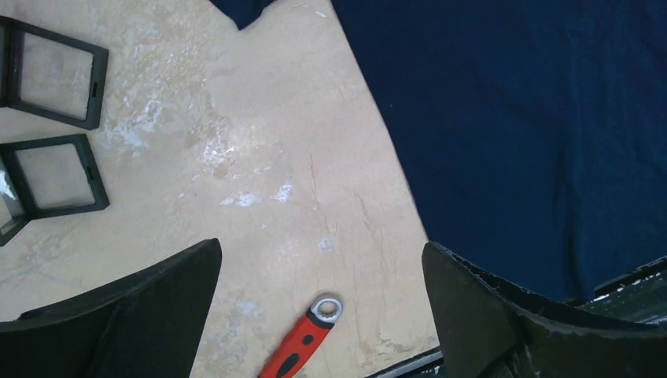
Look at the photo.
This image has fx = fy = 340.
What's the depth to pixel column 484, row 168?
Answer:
33.7 centimetres
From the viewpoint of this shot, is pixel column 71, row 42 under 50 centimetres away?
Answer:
Yes
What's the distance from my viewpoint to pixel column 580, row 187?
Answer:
35.0 centimetres
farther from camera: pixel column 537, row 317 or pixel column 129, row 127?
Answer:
Pixel column 129, row 127
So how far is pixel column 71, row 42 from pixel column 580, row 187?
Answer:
48.8 centimetres
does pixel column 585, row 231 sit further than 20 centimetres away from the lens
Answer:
Yes
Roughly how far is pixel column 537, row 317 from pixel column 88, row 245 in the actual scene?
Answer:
38.4 centimetres
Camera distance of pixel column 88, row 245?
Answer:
32.7 centimetres
